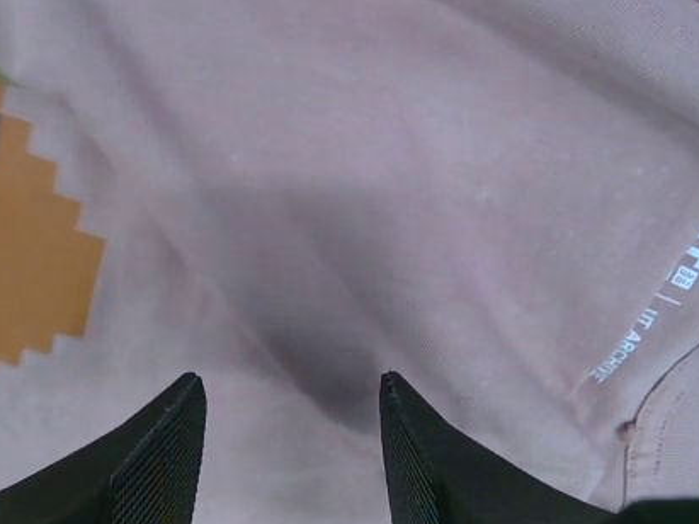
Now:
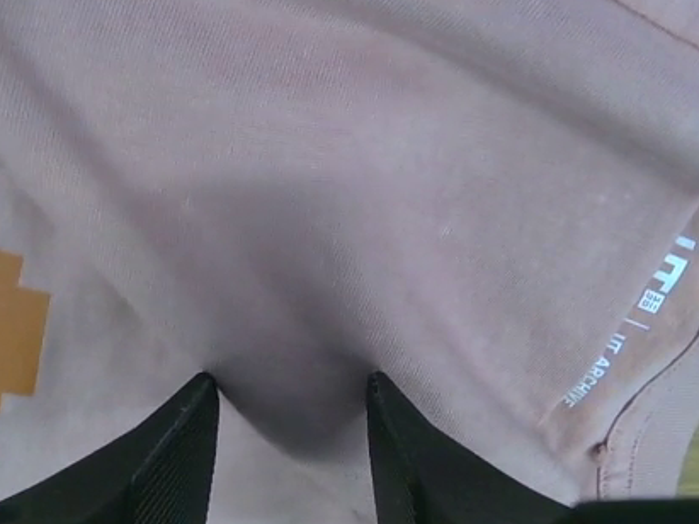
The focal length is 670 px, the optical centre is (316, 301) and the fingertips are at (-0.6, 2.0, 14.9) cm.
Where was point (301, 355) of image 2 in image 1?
[336, 312]
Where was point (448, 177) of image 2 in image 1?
[487, 143]
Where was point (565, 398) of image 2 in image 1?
[595, 373]
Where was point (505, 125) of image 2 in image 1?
[544, 92]
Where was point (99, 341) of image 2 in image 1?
[148, 288]
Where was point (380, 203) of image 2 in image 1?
[420, 165]
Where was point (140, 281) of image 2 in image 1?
[192, 232]
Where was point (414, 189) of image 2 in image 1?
[454, 153]
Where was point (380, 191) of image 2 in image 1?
[420, 153]
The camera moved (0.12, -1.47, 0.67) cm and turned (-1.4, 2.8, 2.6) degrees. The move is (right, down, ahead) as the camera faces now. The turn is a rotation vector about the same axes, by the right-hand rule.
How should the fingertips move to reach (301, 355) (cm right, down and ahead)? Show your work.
In image 1: (336, 312)
Lens distortion: small
With the camera's turn undone = (336, 312) rotated by (1.4, -2.8, -2.6) degrees = (303, 295)
Parallax in y = 295 - 355 = -60 px
Pixels from centre = 295 - 301 = -6 px
Depth = (focal length * move down - pixels from centre * move ahead) / parallax = (670 * (-1.47) - (-6) * 0.67) / (-60) = (-984.9 - (-4.02)) / (-60) = -980.88 / (-60) = 16.3 cm
Right of the camera = (x - centre x) * depth / focal length = (301 - 316) * 16.3 / 670 = -0.4 cm
Down from the camera = (y - centre y) * depth / focal length = (355 - 301) * 16.3 / 670 = 1.3 cm
From the fingertips = (right, down, depth) - fingertips = (-0.4, 1.3, 16.3) - (-0.6, 2.0, 14.9) = (0.2, -0.7, 1.4) cm
Between the fingers? maybe
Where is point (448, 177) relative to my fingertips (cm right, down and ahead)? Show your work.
In image 1: (487, 143)
Lens distortion: small
With the camera's turn undone = (487, 143) rotated by (1.4, -2.8, -2.6) degrees = (446, 121)
Parallax in y = 121 - 177 = -56 px
Pixels from centre = 121 - 301 = -180 px
Depth = (focal length * move down - pixels from centre * move ahead) / parallax = (670 * (-1.47) - (-180) * 0.67) / (-56) = (-984.9 - (-120.6)) / (-56) = -864.3 / (-56) = 15.4 cm
Right of the camera = (x - centre x) * depth / focal length = (448 - 316) * 15.4 / 670 = 3.0 cm
Down from the camera = (y - centre y) * depth / focal length = (177 - 301) * 15.4 / 670 = -2.9 cm
From the fingertips = (right, down, depth) - fingertips = (3.0, -2.9, 15.4) - (-0.6, 2.0, 14.9) = (3.6, -4.9, 0.5) cm
Between the fingers? no
